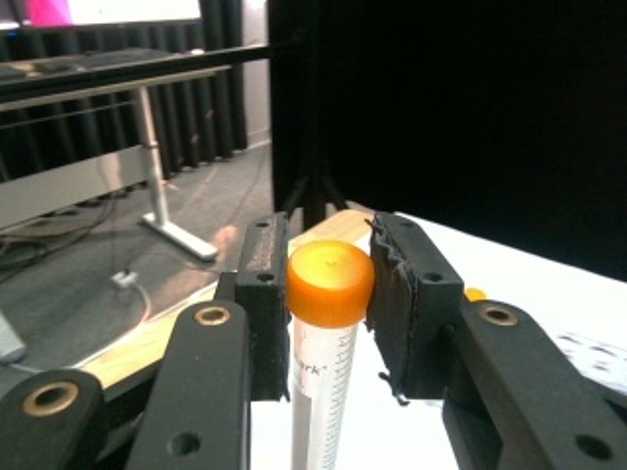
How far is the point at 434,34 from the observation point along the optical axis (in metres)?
1.140

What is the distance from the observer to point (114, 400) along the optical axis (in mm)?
63

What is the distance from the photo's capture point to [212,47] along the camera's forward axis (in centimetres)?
229.0

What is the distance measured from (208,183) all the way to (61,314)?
3.764ft

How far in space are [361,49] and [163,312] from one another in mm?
1073

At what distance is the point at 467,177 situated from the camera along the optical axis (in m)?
1.203

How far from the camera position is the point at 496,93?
3.503 ft

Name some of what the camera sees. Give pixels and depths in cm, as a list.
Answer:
- orange cap (328,284): 8.9 cm

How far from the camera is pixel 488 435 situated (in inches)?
2.60

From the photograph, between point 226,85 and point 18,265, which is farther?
point 226,85

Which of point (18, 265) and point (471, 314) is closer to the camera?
point (471, 314)

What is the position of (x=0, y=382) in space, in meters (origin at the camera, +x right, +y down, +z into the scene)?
(-0.885, 0.419, 1.147)

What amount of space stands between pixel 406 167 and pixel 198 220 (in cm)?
105.4

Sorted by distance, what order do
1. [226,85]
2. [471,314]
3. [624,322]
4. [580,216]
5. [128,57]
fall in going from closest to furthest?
[471,314] < [624,322] < [580,216] < [128,57] < [226,85]

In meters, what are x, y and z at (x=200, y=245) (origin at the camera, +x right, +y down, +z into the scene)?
(-0.460, 0.044, 1.710)

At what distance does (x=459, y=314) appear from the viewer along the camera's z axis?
0.247ft

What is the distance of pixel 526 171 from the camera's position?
3.525 feet

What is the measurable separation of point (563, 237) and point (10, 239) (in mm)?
2047
